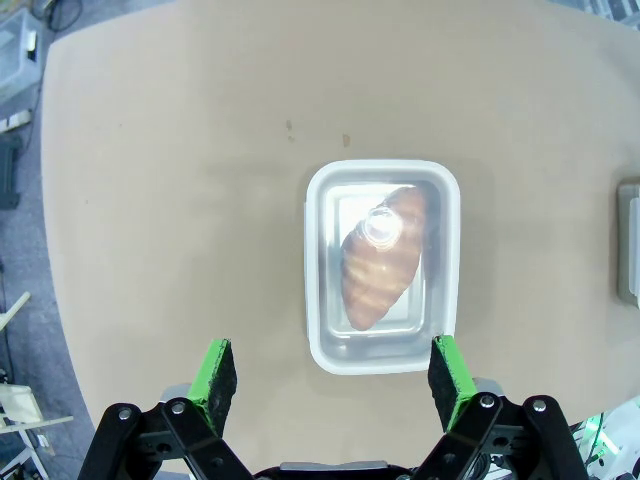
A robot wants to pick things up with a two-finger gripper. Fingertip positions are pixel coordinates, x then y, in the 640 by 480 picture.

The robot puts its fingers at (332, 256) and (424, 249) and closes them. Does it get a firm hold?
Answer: Yes

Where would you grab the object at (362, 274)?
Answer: [[333, 245], [421, 265]]

